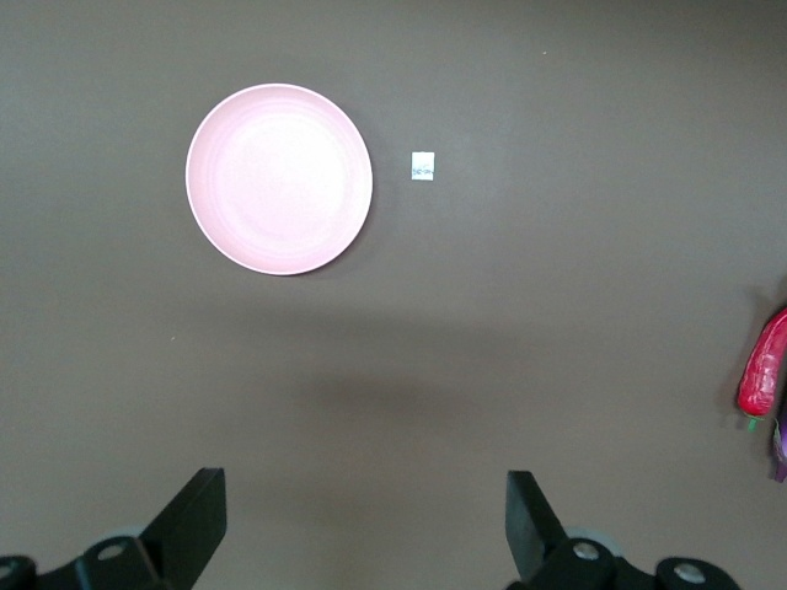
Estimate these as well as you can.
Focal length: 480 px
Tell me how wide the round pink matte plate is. Close to 7.8 inches.
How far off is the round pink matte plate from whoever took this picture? Around 20.5 inches.
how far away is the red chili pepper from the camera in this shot The camera is 21.2 inches from the red chili pepper.
